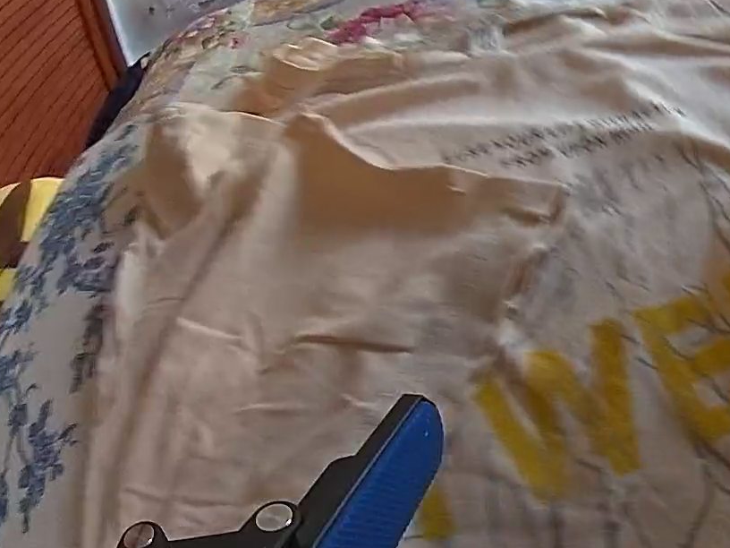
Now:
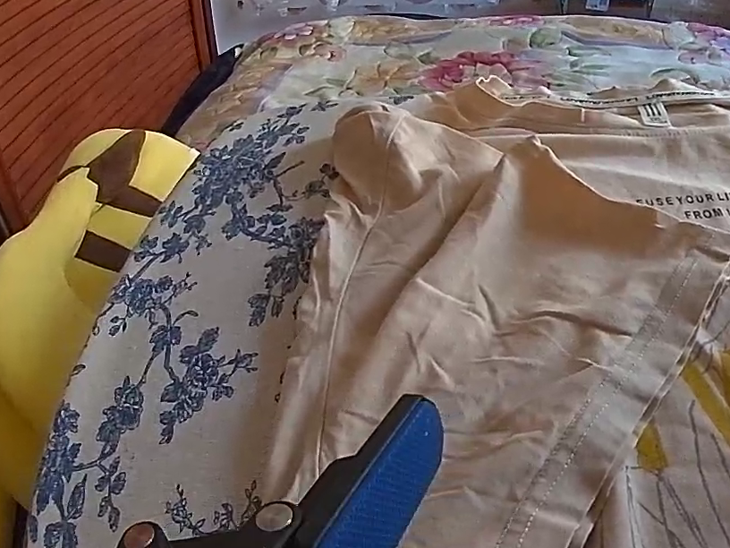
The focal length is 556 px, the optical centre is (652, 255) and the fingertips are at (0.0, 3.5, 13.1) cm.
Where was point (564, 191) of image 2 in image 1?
[342, 167]
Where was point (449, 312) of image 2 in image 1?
[214, 353]
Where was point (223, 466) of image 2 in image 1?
out of view
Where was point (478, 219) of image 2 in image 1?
[241, 228]
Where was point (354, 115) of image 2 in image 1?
[154, 126]
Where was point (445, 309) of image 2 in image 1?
[211, 349]
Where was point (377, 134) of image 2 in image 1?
[167, 144]
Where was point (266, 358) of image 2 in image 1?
[83, 428]
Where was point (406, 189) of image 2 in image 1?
[192, 202]
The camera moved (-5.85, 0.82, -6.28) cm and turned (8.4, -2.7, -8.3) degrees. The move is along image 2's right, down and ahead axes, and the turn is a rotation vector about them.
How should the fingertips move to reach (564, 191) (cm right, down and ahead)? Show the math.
In image 1: (342, 167)
Lens distortion: too large to triangulate
Depth by eye ≈ 24.2 cm
Right of the camera = (x − centre x) × depth / focal length = (564 − 652) × 24.2 / 556 = -3.8 cm
Down from the camera = (y − centre y) × depth / focal length = (191 − 255) × 24.2 / 556 = -2.8 cm
From the fingertips = (right, down, depth) − fingertips = (-3.8, -2.8, 24.2) − (0.0, 3.5, 13.1) = (-3.8, -6.3, 11.1) cm
Between the fingers? no
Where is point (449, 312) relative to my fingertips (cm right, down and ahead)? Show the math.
In image 1: (214, 353)
Lens distortion: too large to triangulate
Depth by eye ≈ 19.5 cm
Right of the camera ≈ -7.5 cm
Down from the camera ≈ 2.1 cm
From the fingertips = (right, down, depth) − fingertips = (-7.5, 2.1, 19.5) − (0.0, 3.5, 13.1) = (-7.5, -1.4, 6.4) cm
Between the fingers? no
